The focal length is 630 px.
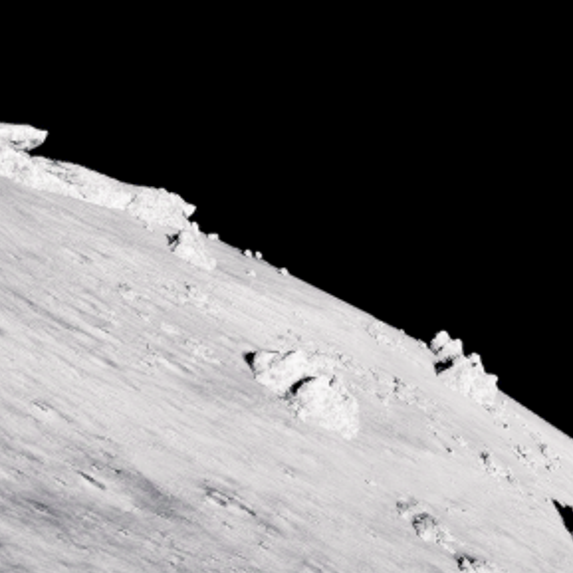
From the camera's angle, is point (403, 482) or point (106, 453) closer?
point (106, 453)

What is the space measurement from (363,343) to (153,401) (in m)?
30.8

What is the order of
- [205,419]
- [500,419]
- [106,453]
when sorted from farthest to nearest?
[500,419], [205,419], [106,453]

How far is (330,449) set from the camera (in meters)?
32.1

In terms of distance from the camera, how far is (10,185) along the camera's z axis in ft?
161

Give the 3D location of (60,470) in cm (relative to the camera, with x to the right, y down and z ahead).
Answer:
(-627, 533, 1829)

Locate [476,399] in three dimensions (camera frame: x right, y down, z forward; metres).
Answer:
(18.20, 10.86, 57.82)

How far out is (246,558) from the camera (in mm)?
18953

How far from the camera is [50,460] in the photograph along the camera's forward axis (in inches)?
730

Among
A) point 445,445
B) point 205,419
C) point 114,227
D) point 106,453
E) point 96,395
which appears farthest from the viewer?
point 114,227

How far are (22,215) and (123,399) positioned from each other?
1988 centimetres

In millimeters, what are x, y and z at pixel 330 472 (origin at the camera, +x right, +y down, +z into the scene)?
(2098, 9036, 29417)

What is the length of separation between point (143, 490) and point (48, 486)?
3.21 meters

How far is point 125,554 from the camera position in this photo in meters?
16.1

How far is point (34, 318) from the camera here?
28.3 meters

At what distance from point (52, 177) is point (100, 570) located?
4496cm

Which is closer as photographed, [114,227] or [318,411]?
[318,411]

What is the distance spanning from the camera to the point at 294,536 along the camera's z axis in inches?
861

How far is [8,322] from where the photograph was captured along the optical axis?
2646 centimetres

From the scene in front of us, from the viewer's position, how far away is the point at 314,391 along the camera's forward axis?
114 feet

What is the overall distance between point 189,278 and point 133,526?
31505mm

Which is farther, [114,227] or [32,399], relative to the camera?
[114,227]

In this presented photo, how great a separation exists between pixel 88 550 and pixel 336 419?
67.2ft
